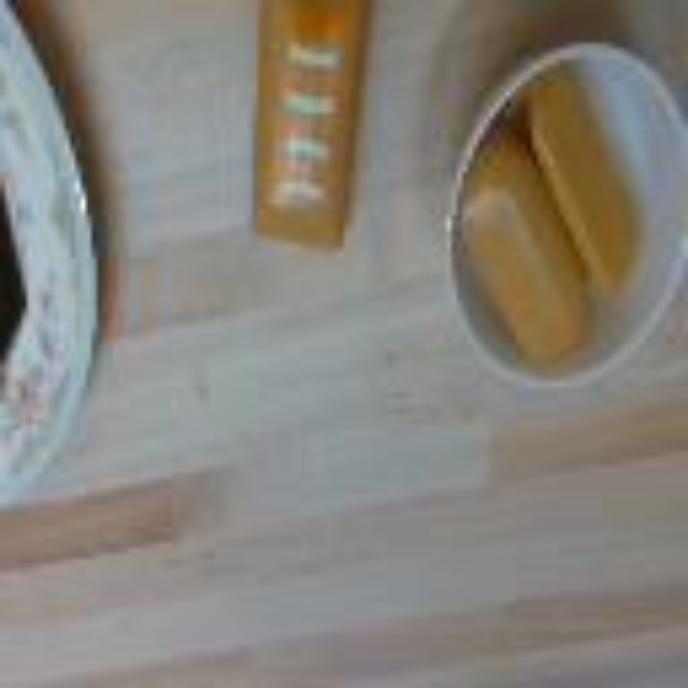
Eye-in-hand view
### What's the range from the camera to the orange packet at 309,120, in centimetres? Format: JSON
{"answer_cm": 29.9}

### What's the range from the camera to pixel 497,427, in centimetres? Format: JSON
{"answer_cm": 36.9}

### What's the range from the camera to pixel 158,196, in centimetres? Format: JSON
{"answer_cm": 33.4}

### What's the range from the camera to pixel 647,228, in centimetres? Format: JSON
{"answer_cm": 31.3}

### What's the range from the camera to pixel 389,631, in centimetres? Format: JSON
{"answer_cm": 41.5}

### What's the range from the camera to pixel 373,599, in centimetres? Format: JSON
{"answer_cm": 40.7}

